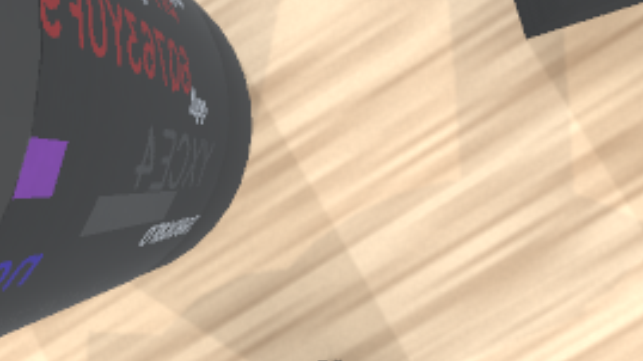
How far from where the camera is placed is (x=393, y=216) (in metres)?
0.090

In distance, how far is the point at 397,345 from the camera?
90 millimetres

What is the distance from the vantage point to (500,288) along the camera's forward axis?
0.089m

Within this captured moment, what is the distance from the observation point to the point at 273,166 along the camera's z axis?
0.092m

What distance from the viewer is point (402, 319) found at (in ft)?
0.296

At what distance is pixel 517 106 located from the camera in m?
0.088

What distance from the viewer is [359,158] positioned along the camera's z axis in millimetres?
91

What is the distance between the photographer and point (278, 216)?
9.2 centimetres
